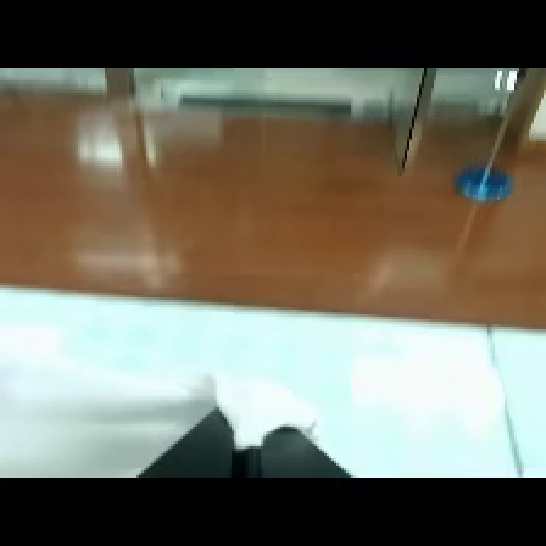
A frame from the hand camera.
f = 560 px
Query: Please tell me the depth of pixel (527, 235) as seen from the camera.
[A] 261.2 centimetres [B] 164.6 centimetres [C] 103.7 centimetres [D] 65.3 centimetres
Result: C
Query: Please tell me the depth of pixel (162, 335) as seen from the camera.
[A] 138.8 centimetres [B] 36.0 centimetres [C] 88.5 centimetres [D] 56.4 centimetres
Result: C
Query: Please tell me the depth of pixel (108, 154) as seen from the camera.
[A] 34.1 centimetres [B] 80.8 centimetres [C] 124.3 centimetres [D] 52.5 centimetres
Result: C
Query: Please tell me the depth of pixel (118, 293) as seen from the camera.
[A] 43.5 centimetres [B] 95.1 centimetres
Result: B
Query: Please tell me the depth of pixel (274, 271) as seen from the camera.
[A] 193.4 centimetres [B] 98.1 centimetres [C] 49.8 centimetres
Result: B
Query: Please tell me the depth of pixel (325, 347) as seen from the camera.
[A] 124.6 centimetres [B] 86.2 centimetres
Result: B
